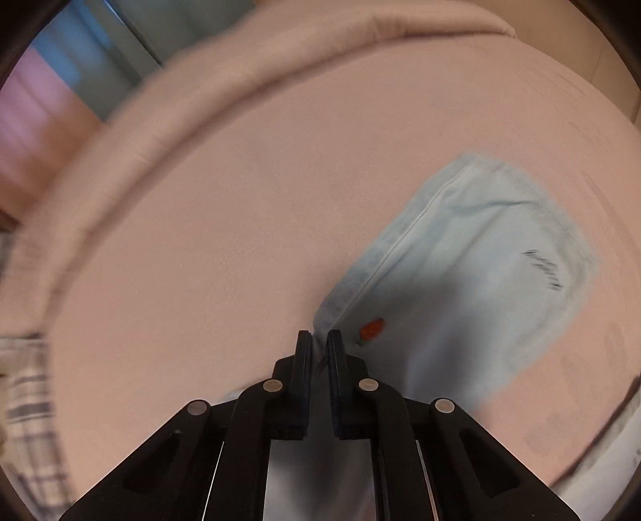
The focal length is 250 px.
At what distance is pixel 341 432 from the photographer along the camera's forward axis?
2.59 inches

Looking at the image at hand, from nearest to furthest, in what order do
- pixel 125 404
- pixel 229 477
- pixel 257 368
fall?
pixel 229 477 → pixel 257 368 → pixel 125 404

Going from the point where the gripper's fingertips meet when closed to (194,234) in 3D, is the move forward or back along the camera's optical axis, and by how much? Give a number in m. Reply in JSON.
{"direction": "forward", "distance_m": 0.053}

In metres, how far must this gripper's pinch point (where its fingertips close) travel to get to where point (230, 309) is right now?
0.059

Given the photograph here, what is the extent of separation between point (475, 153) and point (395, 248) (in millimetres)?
97

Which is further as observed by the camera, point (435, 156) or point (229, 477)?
point (435, 156)

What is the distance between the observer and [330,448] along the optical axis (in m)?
0.106

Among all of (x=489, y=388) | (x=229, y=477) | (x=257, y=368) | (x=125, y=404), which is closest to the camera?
(x=229, y=477)

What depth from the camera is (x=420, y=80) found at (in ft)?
0.575

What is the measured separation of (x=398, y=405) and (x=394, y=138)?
0.167 meters

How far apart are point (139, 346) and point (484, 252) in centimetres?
25.9

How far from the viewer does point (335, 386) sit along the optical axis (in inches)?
3.22

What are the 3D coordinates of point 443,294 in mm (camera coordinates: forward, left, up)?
(112, -62, -10)

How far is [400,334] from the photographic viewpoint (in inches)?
4.36

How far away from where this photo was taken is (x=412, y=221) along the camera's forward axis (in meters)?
0.124

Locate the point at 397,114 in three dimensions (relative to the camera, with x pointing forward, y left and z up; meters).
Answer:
(0.163, -0.064, 0.130)

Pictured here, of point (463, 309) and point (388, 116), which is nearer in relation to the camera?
point (463, 309)

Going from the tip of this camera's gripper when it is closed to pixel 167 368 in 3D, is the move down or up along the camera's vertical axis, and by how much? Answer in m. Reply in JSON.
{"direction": "down", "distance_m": 0.030}

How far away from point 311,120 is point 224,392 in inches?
8.65

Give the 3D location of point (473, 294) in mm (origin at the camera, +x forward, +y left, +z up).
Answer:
(112, -81, -10)

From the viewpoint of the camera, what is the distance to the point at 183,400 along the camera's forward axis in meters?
0.131

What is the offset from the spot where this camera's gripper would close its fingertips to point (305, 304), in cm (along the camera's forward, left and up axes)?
(0.1, 0.8, 2.1)

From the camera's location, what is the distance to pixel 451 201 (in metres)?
0.124

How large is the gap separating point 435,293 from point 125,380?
0.249 meters

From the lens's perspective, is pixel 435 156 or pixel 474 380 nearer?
pixel 474 380

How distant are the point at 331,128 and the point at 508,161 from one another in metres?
0.138

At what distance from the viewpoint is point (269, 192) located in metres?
0.170
